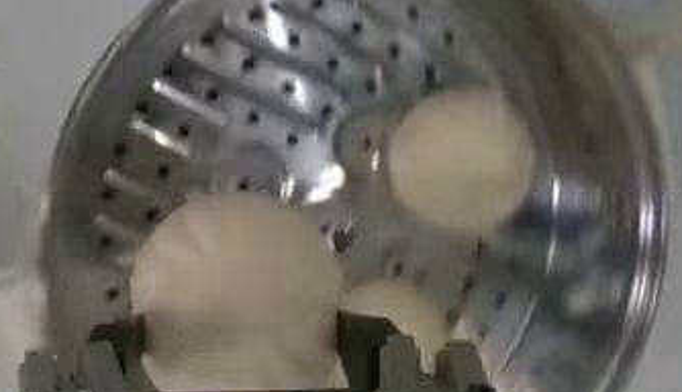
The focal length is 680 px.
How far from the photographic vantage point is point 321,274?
241 mm

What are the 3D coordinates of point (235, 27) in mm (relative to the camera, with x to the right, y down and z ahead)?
(-54, -86, 338)

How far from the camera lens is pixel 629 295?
1.228ft

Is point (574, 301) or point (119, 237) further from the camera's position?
point (574, 301)

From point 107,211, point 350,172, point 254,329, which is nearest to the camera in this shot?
point 254,329

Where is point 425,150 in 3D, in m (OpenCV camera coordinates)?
(0.042, -0.024, 0.360)

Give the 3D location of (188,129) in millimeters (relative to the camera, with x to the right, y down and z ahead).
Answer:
(-78, -34, 337)

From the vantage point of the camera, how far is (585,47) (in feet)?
1.161

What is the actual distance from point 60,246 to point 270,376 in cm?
14.1

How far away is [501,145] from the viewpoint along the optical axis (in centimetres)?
36.0

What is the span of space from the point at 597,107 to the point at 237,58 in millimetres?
185

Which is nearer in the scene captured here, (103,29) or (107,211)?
(107,211)

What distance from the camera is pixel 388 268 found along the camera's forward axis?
1.257ft

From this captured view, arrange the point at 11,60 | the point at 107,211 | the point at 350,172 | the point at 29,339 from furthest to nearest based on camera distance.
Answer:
the point at 11,60, the point at 350,172, the point at 107,211, the point at 29,339

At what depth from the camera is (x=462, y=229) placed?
0.385 m

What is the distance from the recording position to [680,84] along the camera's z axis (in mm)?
635

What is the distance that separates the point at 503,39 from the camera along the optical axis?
1.235 feet

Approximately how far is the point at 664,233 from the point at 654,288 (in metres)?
0.028

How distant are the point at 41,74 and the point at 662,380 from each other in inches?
24.04

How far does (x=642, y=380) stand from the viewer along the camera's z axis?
672 millimetres

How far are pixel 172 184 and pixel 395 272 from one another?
13.3 cm

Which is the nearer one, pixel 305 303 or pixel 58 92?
pixel 305 303

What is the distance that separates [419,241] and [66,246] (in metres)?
0.191
